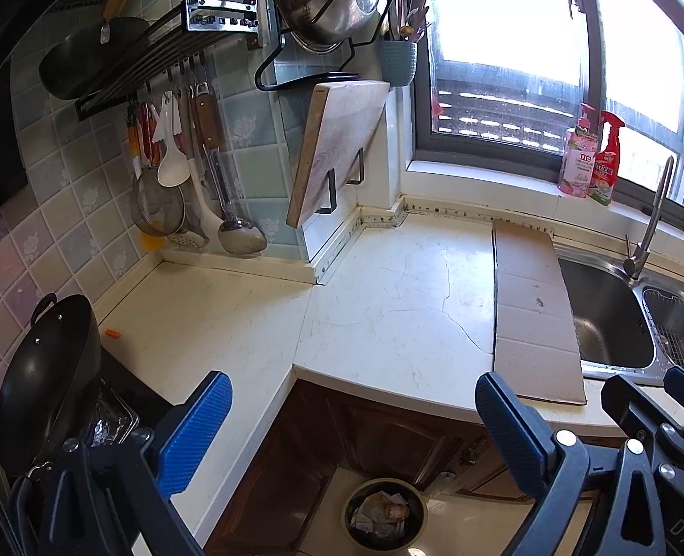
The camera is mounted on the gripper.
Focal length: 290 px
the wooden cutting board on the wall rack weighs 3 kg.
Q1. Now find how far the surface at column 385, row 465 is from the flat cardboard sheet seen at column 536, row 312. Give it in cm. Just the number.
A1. 54.3

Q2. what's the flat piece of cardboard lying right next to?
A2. the sink

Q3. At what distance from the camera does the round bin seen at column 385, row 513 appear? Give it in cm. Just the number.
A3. 64.3

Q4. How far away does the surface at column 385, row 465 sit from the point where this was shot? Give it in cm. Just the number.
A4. 65.0

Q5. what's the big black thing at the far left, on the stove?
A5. a wok

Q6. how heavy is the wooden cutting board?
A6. 3 kg

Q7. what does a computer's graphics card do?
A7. it renders the images and video that get shown on the screen.

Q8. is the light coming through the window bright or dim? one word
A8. bright

